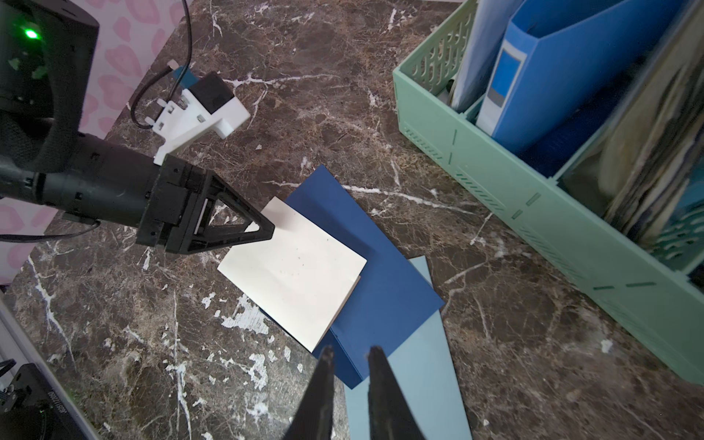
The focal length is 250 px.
Prompt: The spot at 114,26 is how far from the camera?
Response: Around 19.2 inches

Prompt: depth of the spot at 259,226
Response: Around 9.9 inches

Prompt: closer to camera: the spot at 571,166 or the spot at 69,280?
Response: The spot at 571,166

Prompt: How far is the spot at 228,149 from me, looking through this camera?
Response: Around 15.5 inches

